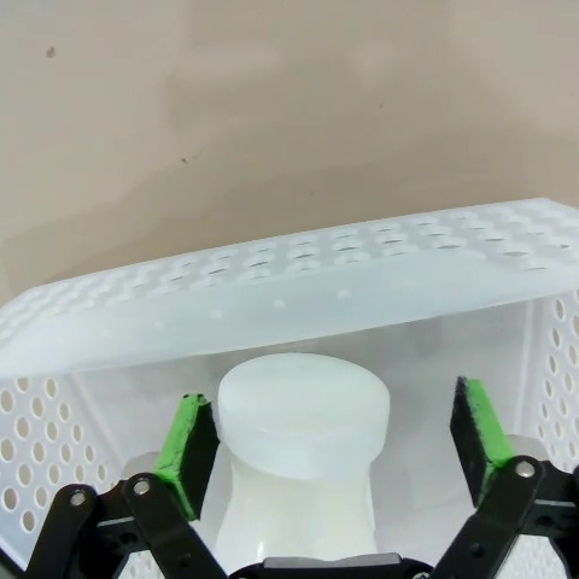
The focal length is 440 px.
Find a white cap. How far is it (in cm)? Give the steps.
Location: (299, 415)
Endpoints: (218, 416), (387, 416)
Apparent size = 387 - 218 = 169 px
Actual size: about 4.8 cm
Depth = focal length * actual size / apparent size = 440 * 4.8 / 169 = 12.5 cm
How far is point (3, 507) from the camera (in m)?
0.103
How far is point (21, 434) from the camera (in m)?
0.120
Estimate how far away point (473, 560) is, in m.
0.069
